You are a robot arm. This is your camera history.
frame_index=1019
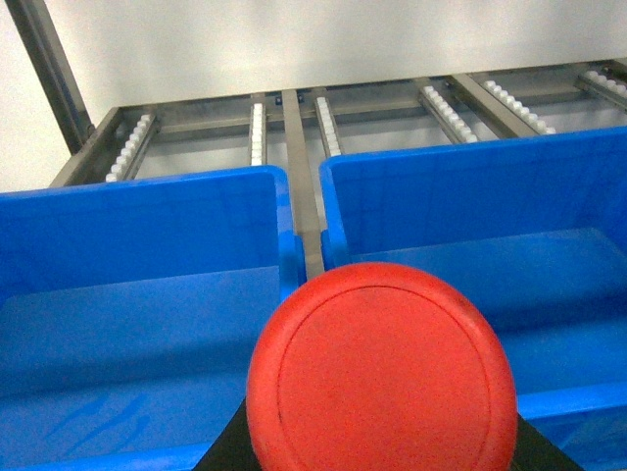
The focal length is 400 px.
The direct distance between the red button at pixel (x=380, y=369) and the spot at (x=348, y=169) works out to 41.5 cm.
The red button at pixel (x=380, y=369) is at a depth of 6.7 cm.
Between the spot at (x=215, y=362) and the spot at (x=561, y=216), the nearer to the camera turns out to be the spot at (x=215, y=362).
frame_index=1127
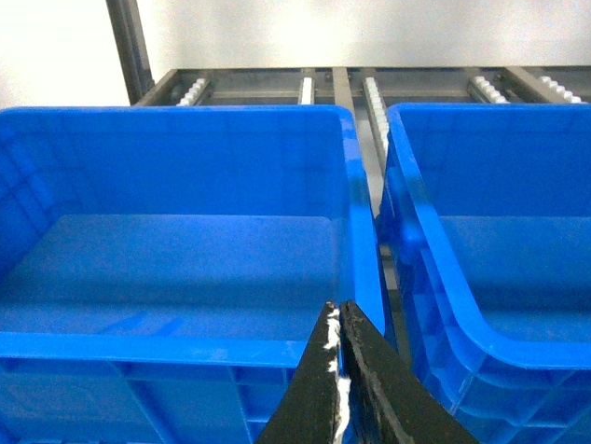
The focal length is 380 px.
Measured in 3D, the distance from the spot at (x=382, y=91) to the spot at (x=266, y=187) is 67.1 cm.
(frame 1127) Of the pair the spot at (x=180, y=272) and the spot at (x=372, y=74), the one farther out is the spot at (x=372, y=74).
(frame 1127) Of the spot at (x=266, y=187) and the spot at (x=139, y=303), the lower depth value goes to the spot at (x=139, y=303).
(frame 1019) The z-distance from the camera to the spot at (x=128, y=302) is 52.4 cm.
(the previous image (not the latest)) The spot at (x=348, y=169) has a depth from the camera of 46.7 cm.
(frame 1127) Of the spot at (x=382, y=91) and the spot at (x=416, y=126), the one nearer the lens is the spot at (x=416, y=126).
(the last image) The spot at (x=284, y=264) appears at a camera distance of 45.8 cm.
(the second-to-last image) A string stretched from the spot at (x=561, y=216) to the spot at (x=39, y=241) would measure 70.0 cm.
